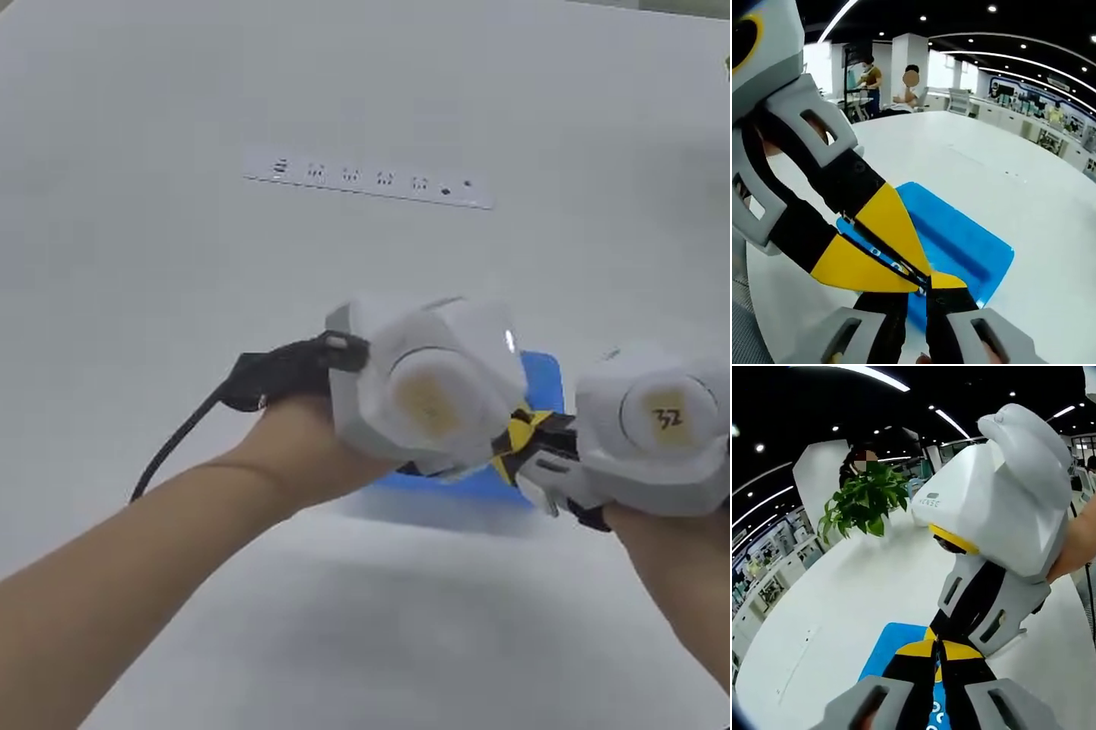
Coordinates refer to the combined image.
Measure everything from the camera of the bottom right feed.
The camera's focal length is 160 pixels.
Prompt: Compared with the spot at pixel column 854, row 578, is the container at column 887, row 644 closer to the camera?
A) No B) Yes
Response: B

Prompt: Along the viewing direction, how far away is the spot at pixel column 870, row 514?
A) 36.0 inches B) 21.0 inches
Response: B

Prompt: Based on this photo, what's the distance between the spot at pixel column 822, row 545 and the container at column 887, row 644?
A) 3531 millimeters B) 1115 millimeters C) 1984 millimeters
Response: A

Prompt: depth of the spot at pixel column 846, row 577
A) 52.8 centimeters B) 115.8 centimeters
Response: A

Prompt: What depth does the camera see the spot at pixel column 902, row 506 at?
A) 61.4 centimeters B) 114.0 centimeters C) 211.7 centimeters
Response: A

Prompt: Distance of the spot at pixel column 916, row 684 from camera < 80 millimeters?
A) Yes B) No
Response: A

